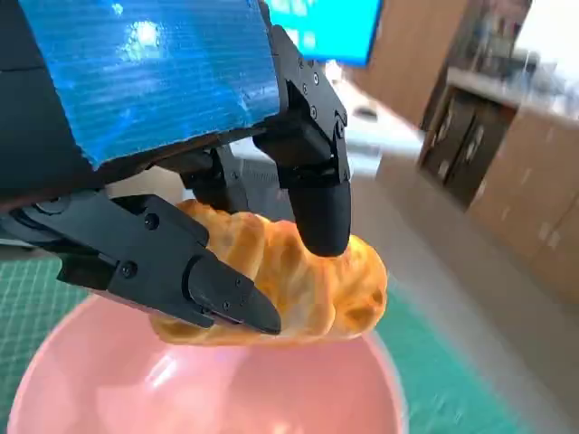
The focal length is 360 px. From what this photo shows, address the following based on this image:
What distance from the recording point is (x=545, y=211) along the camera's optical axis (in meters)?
2.023

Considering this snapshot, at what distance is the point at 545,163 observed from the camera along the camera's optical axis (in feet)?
6.739

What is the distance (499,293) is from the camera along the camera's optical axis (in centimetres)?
176.5

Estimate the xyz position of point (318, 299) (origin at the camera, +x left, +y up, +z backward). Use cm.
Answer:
(-1.3, -3.4, -15.1)

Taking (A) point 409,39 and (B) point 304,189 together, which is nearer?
(B) point 304,189

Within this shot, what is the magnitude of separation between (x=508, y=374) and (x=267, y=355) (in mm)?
1405

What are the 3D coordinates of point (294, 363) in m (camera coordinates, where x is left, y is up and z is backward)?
(-0.005, -0.108, -0.263)

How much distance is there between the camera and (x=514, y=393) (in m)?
1.230

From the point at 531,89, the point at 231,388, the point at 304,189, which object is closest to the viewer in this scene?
the point at 304,189

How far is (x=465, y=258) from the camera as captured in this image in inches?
78.74

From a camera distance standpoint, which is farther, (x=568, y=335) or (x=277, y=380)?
(x=568, y=335)

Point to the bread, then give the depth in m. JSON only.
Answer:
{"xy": [289, 281], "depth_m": 0.149}

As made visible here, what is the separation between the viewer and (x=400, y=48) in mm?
3087

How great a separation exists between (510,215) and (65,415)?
254.6cm

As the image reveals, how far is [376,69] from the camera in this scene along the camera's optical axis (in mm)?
3284

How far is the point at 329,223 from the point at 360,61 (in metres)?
1.127

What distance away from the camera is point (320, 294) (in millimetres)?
151

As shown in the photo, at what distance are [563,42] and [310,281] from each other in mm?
2863
